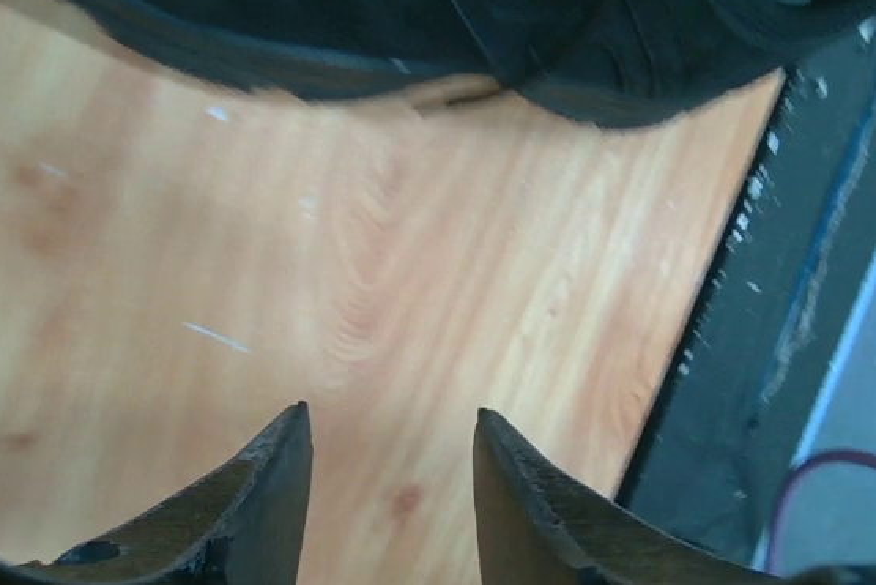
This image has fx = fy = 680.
- Estimate how far the black shoe sits to the left or right of the gripper tips.
- 0.06 meters right
- How much more forward travel do the fingers need to be level with the black shoe?
- ~0.10 meters
